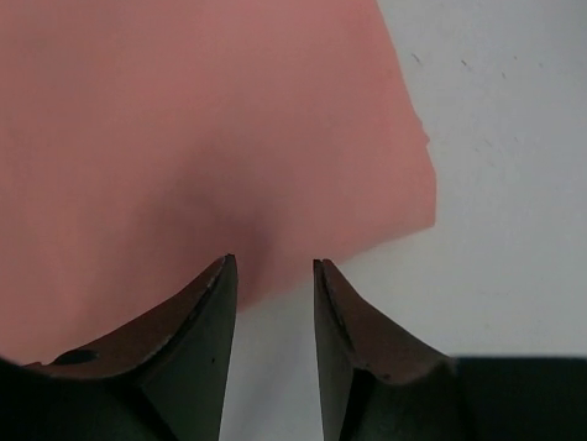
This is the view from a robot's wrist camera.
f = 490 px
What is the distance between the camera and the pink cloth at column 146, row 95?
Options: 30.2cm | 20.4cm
20.4cm
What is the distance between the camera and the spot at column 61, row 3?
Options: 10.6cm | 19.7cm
19.7cm
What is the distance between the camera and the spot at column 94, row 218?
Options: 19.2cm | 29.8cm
19.2cm
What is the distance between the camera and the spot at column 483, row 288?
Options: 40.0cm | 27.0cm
27.0cm
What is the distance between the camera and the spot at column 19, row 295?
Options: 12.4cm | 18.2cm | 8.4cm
18.2cm
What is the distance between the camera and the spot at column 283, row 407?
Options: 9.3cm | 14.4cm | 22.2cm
22.2cm
